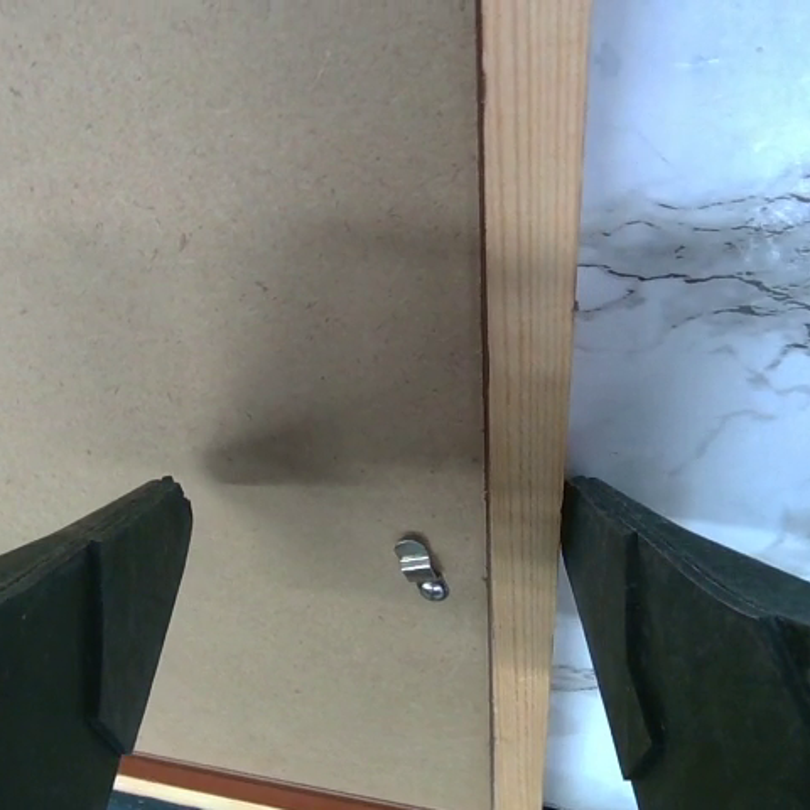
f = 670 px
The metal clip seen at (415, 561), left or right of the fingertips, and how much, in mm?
About 10 mm right, I think.
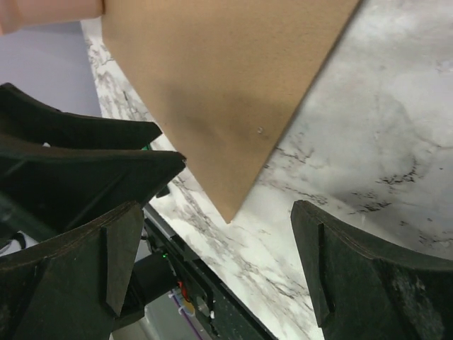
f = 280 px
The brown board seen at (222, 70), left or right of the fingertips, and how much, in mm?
About 3 mm right, I think.
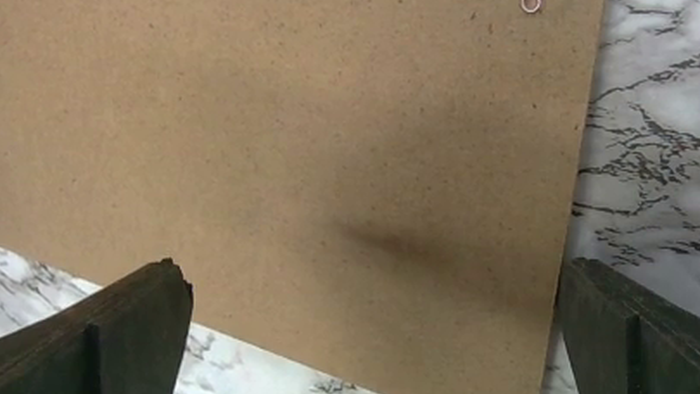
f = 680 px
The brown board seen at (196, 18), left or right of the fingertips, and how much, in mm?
About 47 mm left, I think.
